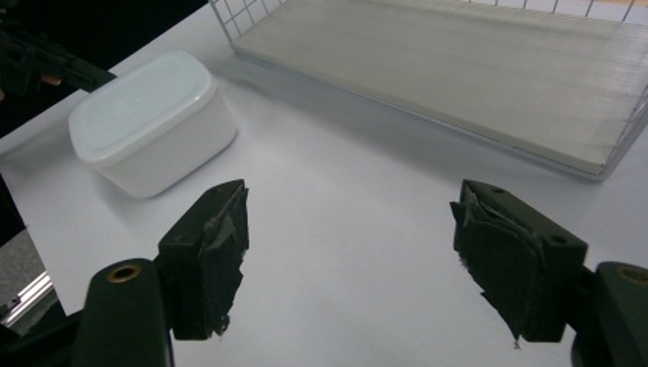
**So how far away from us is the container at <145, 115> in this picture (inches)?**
Looks like 11 in.

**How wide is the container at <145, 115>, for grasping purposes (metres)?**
Something like 0.12 m.

